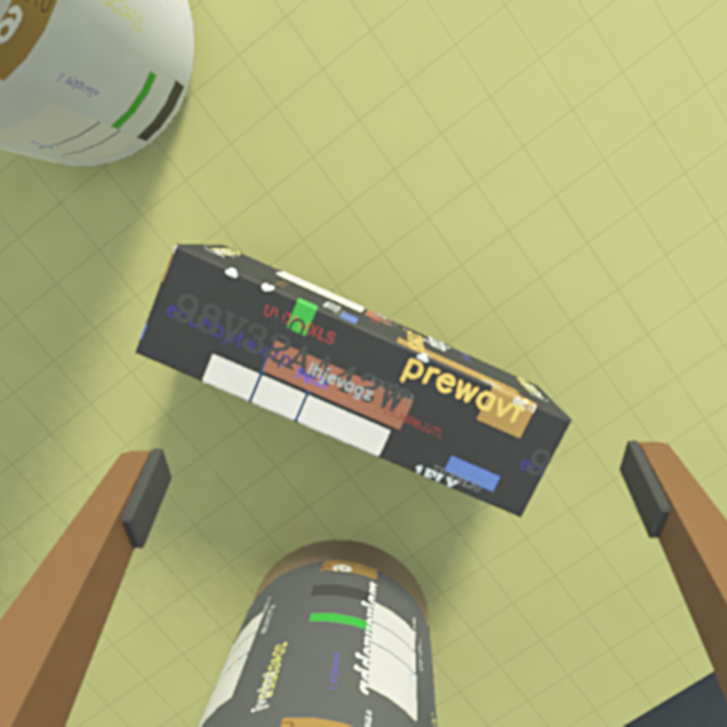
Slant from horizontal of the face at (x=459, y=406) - 0 degrees
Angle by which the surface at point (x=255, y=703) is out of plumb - 0 degrees
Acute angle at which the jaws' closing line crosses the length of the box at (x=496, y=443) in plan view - 25 degrees
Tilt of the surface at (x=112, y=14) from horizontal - 90 degrees
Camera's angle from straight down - 11 degrees
